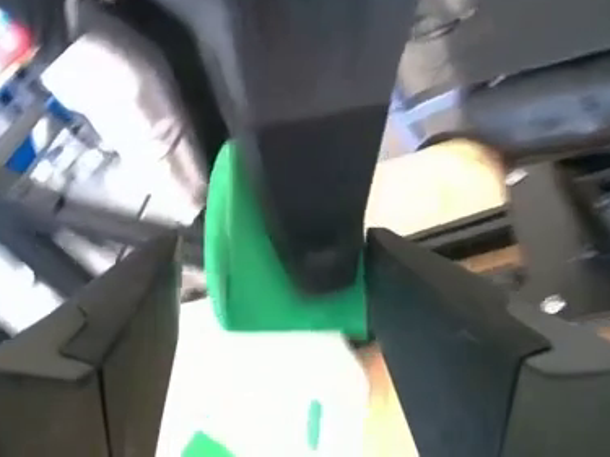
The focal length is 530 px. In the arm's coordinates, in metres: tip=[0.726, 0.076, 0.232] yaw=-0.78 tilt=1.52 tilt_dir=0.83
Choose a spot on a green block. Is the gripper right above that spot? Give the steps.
Green block: at (241, 270)
Spot straight below the gripper: (285, 252)
Error right in the image ≈ -0.011 m
Error up in the image ≈ 0.001 m
Image right, in the arm's axes = (cos(yaw), sin(yaw)) = (cos(-0.78), sin(-0.78)) = (0.711, -0.703)
Image up, in the arm's axes = (-sin(yaw), cos(yaw)) = (0.703, 0.711)
Move = error right * image right + error up * image up = -0.011 * (0.711, -0.703) + 0.001 * (0.703, 0.711) = (-0.007, 0.008) m
Target = tip + move = (0.726, 0.076) + (-0.007, 0.008) = (0.719, 0.084) m
Length of the move = sqrt((-0.007)^2 + 0.008^2) = 0.011 m
Lined up (within 0.02 m)? 0.011 < 0.02, so yes
